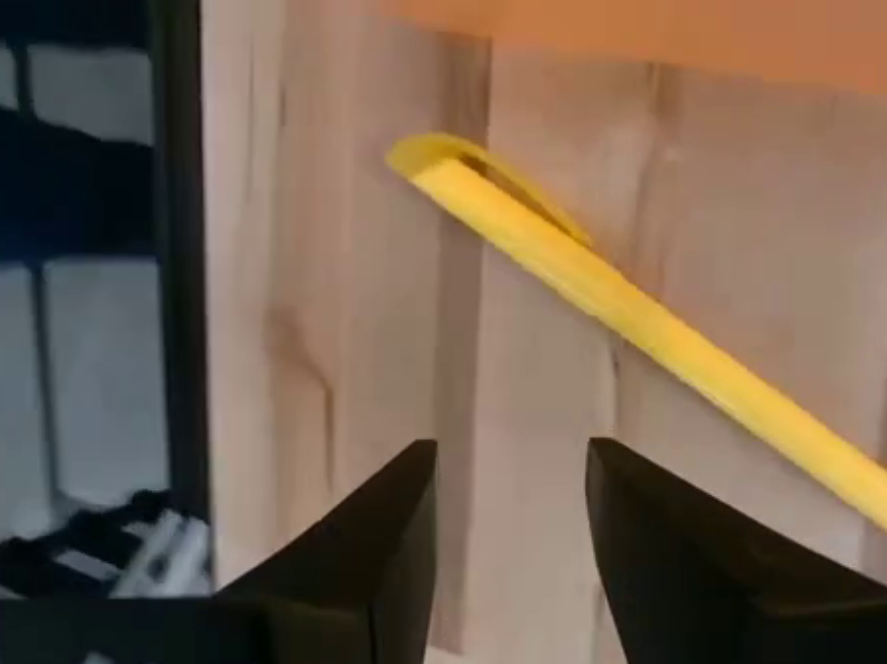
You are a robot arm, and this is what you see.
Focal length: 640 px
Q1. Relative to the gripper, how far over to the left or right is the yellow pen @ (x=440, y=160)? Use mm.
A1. left: 16 millimeters

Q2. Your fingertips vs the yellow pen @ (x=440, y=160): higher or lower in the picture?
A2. lower

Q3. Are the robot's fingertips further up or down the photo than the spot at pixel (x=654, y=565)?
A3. up

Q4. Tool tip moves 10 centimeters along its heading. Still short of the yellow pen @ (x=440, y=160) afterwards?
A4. no

